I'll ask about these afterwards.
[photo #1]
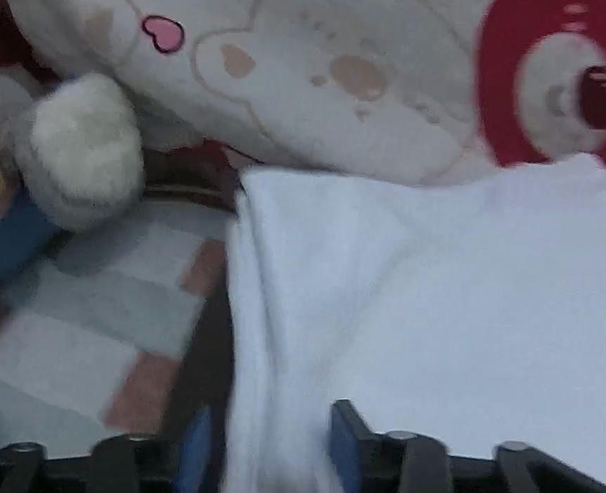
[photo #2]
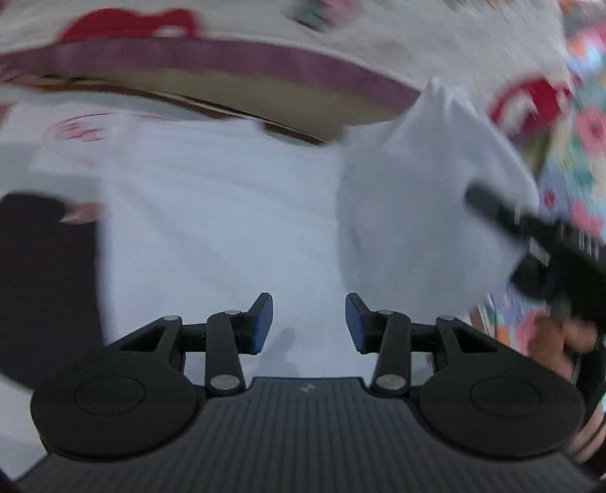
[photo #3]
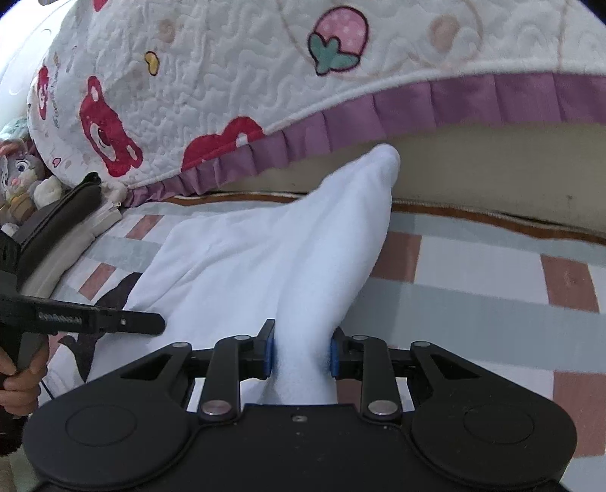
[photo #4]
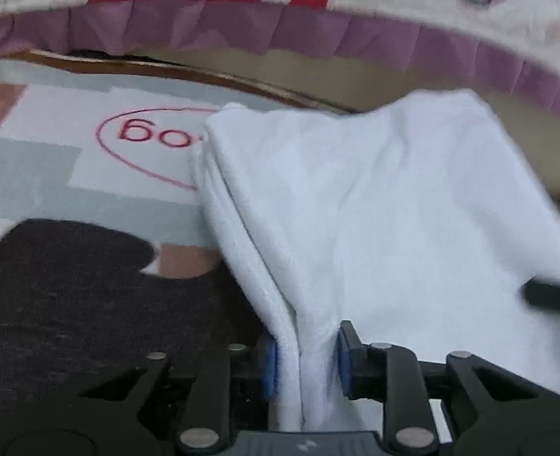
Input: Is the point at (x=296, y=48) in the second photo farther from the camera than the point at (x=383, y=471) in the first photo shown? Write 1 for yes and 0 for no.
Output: 1
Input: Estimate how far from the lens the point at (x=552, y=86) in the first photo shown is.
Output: 34.3 cm
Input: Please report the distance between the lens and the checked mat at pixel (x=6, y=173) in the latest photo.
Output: 17.4 cm
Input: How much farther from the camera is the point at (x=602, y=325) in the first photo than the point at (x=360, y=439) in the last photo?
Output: 14.3 cm
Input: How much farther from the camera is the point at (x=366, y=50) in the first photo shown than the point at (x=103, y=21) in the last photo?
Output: 13.6 cm
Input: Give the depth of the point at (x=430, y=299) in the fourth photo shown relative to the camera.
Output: 18.1 cm
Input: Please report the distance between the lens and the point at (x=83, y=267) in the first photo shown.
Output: 43.1 cm
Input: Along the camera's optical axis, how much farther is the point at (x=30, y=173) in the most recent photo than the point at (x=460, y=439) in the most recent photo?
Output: 12.6 cm
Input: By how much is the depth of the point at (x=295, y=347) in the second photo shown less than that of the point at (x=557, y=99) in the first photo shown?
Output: 11.3 cm
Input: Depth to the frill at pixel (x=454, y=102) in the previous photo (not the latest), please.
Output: 19.0 cm
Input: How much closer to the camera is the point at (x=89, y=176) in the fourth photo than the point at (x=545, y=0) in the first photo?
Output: 10.9 cm
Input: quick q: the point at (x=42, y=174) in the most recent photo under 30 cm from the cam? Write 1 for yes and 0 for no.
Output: 1
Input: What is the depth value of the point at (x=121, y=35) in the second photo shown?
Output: 19.7 cm
